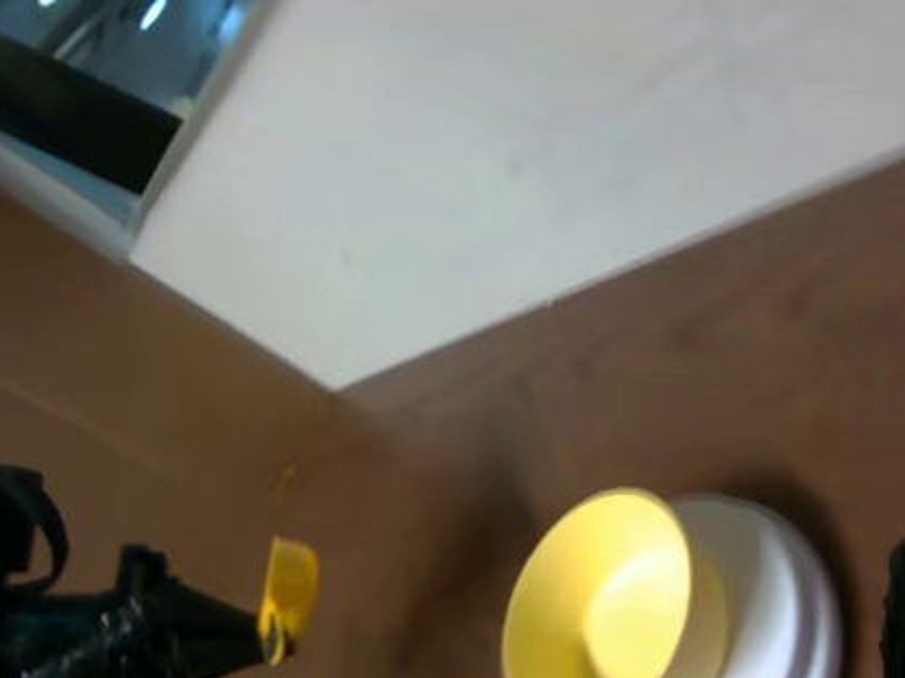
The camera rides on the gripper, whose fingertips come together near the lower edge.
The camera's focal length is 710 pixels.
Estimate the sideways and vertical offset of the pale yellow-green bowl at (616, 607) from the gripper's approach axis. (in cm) 5.8 centimeters right / 19.3 centimeters down
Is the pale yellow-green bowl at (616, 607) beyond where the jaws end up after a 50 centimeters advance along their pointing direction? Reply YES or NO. NO
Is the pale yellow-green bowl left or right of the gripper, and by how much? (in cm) 5.8 centimeters right
